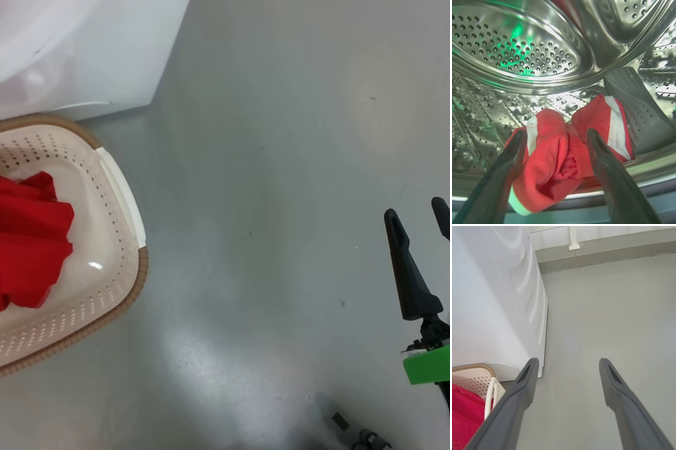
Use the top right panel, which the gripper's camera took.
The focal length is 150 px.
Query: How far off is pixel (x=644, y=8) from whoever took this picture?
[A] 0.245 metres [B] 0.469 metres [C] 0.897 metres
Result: [A] 0.245 metres
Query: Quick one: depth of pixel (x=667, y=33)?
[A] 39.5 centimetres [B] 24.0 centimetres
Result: [B] 24.0 centimetres
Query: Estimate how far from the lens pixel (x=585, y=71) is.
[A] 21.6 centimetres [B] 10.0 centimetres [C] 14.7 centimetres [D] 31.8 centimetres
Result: [D] 31.8 centimetres
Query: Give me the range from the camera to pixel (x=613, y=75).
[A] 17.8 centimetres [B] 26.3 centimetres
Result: [B] 26.3 centimetres
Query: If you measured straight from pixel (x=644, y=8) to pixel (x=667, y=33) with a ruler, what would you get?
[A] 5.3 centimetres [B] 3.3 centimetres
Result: [A] 5.3 centimetres
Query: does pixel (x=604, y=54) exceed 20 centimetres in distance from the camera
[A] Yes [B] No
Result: [A] Yes
